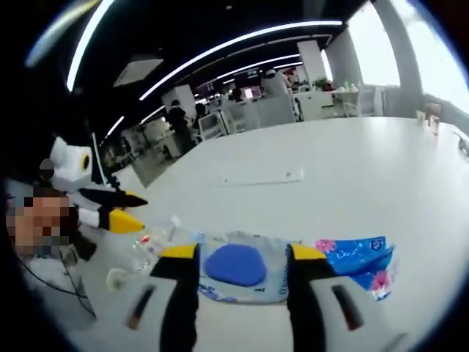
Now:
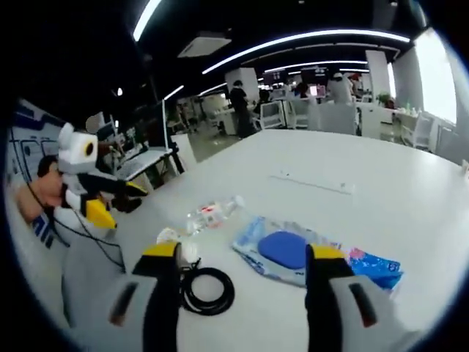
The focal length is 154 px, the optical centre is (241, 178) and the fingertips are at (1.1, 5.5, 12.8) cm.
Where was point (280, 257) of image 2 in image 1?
[233, 276]
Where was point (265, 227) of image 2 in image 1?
[208, 245]
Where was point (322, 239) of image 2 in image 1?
[277, 241]
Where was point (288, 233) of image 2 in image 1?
[235, 245]
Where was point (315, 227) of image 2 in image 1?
[264, 230]
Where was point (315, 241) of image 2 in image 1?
[268, 246]
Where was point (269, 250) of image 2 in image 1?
[218, 270]
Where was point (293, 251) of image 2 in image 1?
[246, 265]
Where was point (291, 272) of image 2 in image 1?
[249, 290]
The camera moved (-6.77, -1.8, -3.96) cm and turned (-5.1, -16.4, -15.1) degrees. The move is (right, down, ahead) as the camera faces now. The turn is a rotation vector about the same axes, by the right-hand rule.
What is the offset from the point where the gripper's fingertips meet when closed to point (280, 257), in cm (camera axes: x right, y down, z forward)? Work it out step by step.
Same point in image 1: (233, 276)
Lens distortion: too large to triangulate
Depth ≈ 26.0 cm
Right of the camera ≈ 7.5 cm
Down from the camera ≈ 15.3 cm
From the fingertips = (right, down, depth) - fingertips = (7.5, 15.3, 26.0) - (1.1, 5.5, 12.8) = (6.4, 9.8, 13.2) cm
Is that point where the fingertips would close? no
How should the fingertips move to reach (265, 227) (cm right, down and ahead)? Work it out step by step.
Same point in image 1: (208, 245)
Lens distortion: too large to triangulate
Depth ≈ 33.4 cm
Right of the camera ≈ 5.5 cm
Down from the camera ≈ 11.3 cm
From the fingertips = (right, down, depth) - fingertips = (5.5, 11.3, 33.4) - (1.1, 5.5, 12.8) = (4.4, 5.8, 20.6) cm
Is that point where the fingertips would close? no
